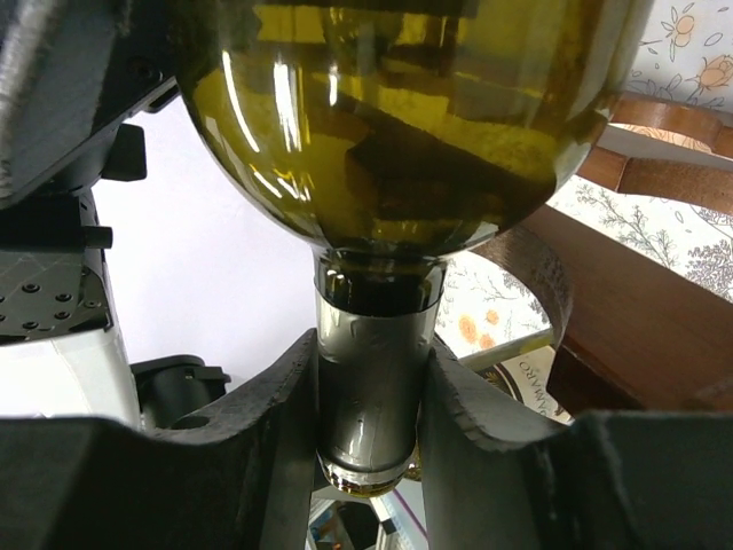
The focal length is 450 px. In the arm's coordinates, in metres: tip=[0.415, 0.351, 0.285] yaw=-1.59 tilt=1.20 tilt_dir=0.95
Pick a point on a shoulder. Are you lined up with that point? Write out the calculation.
Shoulder: at (401, 126)
Spot straight below the gripper: right of the picture
Offset right in the picture ≈ 0.063 m (measured parallel to the ground, though from here the point appears left of the landing spot)
Offset up in the picture ≈ 0.066 m
Picture right, in the arm's axes = (cos(yaw), sin(yaw)) = (cos(-1.59), sin(-1.59)) = (-0.019, -1.000)
Picture up, in the arm's axes = (-sin(yaw), cos(yaw)) = (1.000, -0.019)
Move = offset right · picture right + offset up · picture up = 0.063 · (-0.019, -1.000) + 0.066 · (1.000, -0.019) = (0.065, -0.064) m
New position = tip + move = (0.415, 0.351) + (0.065, -0.064) = (0.480, 0.287) m
Length of the move = √(0.065² + (-0.064)²) = 0.091 m
Lined up (within 0.02 m)? 0.091 ≥ 0.02, so no
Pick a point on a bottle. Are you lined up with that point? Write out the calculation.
Bottle: at (389, 149)
Spot straight below the gripper: right of the picture
Offset right in the picture ≈ 0.062 m (measured parallel to the ground, though from here the point appears left of the landing spot)
Offset up in the picture ≈ 0.062 m
Picture right, in the arm's axes = (cos(yaw), sin(yaw)) = (cos(-1.59), sin(-1.59)) = (-0.019, -1.000)
Picture up, in the arm's axes = (-sin(yaw), cos(yaw)) = (1.000, -0.019)
Move = offset right · picture right + offset up · picture up = 0.062 · (-0.019, -1.000) + 0.062 · (1.000, -0.019) = (0.061, -0.063) m
New position = tip + move = (0.415, 0.351) + (0.061, -0.063) = (0.476, 0.288) m
Length of the move = √(0.061² + (-0.063)²) = 0.088 m
Lined up (within 0.02 m)? 0.088 ≥ 0.02, so no
